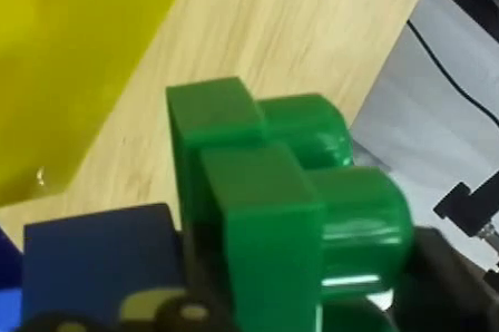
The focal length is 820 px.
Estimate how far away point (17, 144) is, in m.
0.174
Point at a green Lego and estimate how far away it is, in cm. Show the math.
Pixel: (295, 221)
Edge pixels: (186, 262), (411, 235)
Apparent span = sqrt((411 - 186)**2 + (262 - 235)**2) = 227 px
True span ~ 4.4 cm
Depth = focal length * true span / apparent span = 820 * 4.4 / 227 = 15.9 cm
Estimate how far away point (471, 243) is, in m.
0.743
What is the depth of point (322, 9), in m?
0.328
